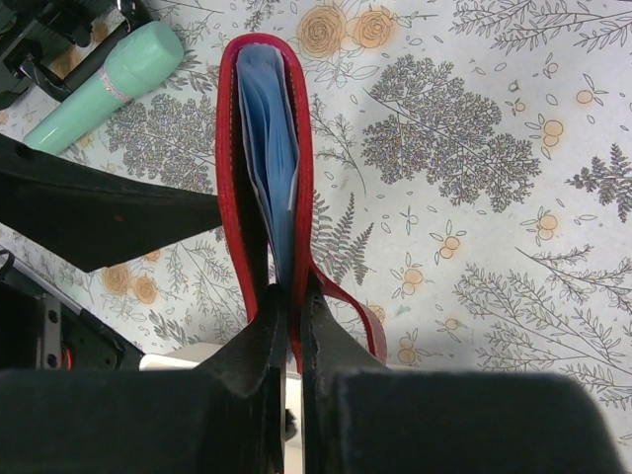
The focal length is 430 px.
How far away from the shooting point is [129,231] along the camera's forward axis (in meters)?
0.175

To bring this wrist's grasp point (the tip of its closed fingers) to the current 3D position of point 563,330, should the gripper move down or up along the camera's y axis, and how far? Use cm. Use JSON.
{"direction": "down", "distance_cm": 4.1}

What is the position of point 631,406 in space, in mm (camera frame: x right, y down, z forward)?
(199, 107, 275)

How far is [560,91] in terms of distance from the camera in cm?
27.5

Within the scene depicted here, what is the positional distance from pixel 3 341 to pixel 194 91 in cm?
27.3

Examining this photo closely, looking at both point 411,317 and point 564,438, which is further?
point 411,317

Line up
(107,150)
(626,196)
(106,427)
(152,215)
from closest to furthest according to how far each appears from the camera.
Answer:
(106,427)
(152,215)
(626,196)
(107,150)

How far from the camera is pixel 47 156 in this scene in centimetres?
15.3

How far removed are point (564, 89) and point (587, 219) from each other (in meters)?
0.083

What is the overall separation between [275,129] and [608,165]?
0.795 feet

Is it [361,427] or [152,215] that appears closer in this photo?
[361,427]

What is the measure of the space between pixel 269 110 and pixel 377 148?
0.209 meters

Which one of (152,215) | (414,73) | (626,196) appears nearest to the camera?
(152,215)

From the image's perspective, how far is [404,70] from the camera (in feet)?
1.011

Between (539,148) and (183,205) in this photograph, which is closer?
(183,205)

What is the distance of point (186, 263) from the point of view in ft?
1.286

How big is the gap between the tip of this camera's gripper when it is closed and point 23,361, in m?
0.113

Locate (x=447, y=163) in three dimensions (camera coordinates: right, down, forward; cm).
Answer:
(9.2, -5.1, 30.3)

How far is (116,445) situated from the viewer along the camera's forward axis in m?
0.030

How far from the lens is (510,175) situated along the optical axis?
0.289 metres

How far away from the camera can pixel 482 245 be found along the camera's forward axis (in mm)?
299

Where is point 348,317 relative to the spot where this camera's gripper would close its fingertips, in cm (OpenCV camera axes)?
(3.2, 4.3, 18.9)

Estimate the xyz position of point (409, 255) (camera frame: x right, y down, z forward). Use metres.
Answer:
(0.068, 0.013, 0.317)

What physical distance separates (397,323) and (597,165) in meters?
0.167

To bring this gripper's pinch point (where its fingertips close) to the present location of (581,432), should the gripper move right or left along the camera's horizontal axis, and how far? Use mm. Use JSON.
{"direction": "right", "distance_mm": 27}

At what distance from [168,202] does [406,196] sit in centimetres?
19.3

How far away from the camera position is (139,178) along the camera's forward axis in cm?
40.4
